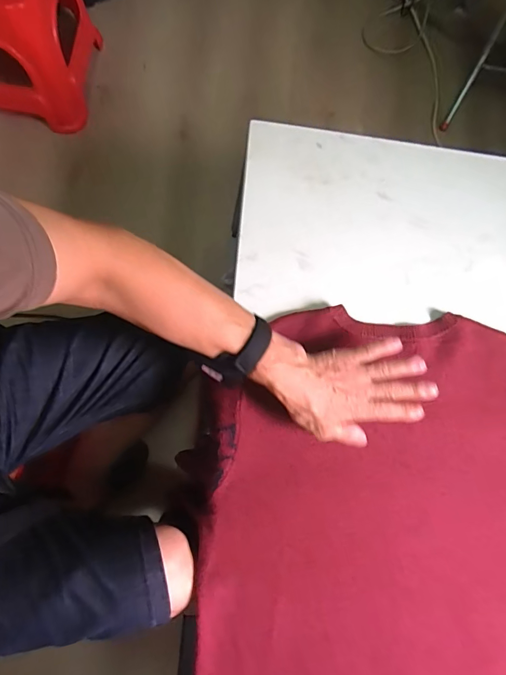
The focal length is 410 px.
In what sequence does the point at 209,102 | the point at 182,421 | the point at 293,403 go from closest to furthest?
the point at 293,403, the point at 182,421, the point at 209,102

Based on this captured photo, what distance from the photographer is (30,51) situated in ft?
2.712

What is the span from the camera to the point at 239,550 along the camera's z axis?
436 millimetres

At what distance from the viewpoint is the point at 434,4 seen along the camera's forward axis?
120.5 centimetres

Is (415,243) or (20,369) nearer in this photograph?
(20,369)

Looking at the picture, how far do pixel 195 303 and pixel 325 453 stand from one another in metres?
0.252

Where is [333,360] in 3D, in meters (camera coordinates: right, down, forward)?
(0.087, 0.028, 0.454)

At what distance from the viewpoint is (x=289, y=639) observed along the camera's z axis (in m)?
0.426

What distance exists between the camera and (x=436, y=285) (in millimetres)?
560

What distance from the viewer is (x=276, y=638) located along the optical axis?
42.3 centimetres

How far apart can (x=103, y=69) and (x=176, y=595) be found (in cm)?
115.1

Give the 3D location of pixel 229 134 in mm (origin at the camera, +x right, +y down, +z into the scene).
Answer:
(-63, -503, 1060)

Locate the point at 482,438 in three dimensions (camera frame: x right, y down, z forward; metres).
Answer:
(0.280, 0.127, 0.509)

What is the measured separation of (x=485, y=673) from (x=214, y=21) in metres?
1.597

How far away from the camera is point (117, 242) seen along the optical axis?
1.026 feet

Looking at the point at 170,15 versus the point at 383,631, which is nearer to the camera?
the point at 383,631

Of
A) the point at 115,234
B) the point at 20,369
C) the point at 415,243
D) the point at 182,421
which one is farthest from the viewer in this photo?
the point at 182,421

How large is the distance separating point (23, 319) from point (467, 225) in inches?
23.89

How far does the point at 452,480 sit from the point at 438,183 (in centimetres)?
39.7

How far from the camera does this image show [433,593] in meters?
0.457

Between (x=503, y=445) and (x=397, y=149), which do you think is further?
(x=397, y=149)

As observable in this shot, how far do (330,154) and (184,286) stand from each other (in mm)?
354

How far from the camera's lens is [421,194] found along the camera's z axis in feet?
1.926
